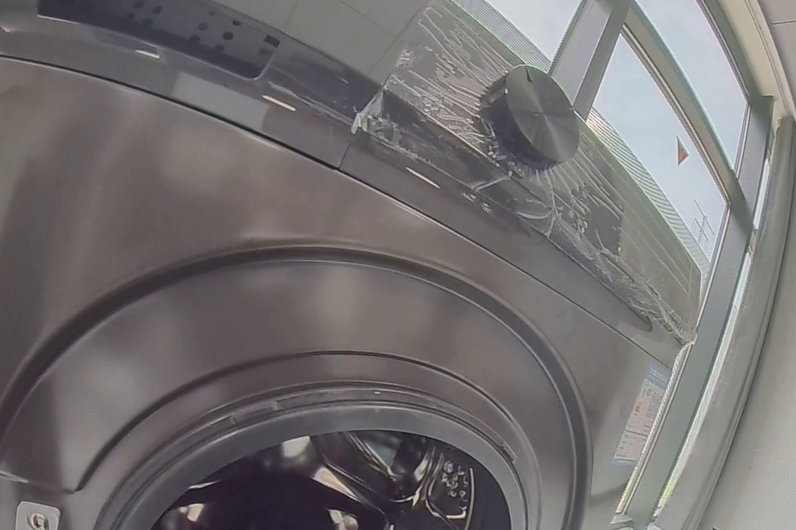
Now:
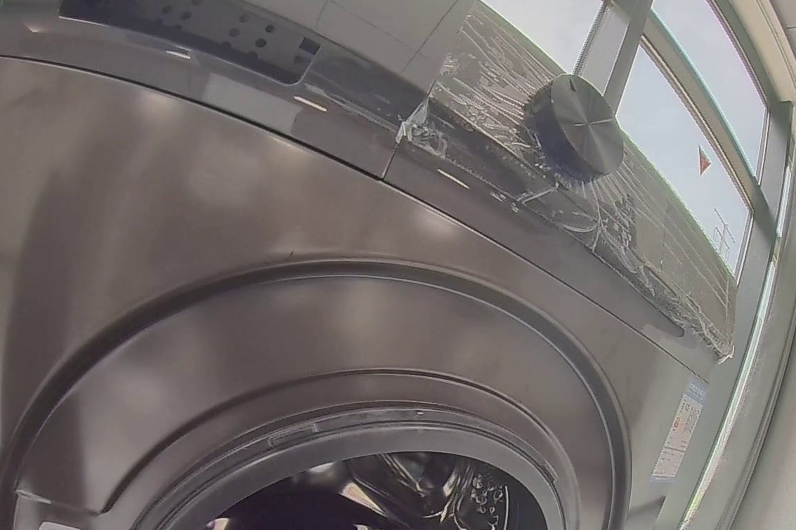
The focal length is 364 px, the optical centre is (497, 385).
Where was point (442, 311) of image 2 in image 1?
[397, 295]
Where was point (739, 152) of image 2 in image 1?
[718, 145]
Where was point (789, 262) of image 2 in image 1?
[764, 254]
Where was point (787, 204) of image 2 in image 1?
[765, 197]
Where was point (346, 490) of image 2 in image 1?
[318, 474]
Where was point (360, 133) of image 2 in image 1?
[317, 124]
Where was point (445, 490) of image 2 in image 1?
[417, 475]
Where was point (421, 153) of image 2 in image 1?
[377, 143]
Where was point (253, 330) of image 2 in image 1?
[216, 313]
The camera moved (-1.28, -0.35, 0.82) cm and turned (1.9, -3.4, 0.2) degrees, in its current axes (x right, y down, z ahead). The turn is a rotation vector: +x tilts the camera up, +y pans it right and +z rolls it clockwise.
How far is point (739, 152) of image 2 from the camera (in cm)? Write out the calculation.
In image 1: (718, 145)
Lens distortion: too large to triangulate
Depth by eye ≈ 138.3 cm
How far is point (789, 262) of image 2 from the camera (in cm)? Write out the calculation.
In image 1: (764, 254)
Lens distortion: too large to triangulate
Depth by eye ≈ 168.3 cm
